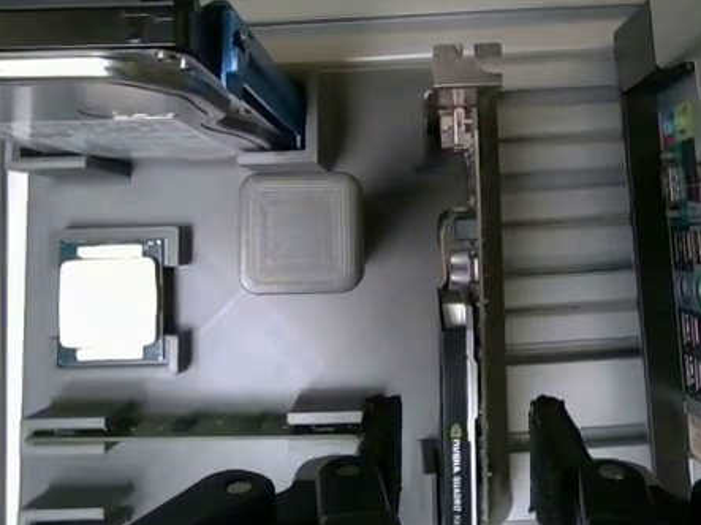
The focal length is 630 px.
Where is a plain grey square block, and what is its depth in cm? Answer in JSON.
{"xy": [301, 234], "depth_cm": 14.6}
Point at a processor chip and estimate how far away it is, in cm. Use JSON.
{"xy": [111, 302], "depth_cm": 26.8}
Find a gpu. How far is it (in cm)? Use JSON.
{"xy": [466, 269], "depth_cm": 21.2}
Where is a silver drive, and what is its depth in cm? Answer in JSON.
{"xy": [86, 95], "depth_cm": 16.0}
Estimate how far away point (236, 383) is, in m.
0.279
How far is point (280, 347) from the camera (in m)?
0.281
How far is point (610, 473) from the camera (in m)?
0.103
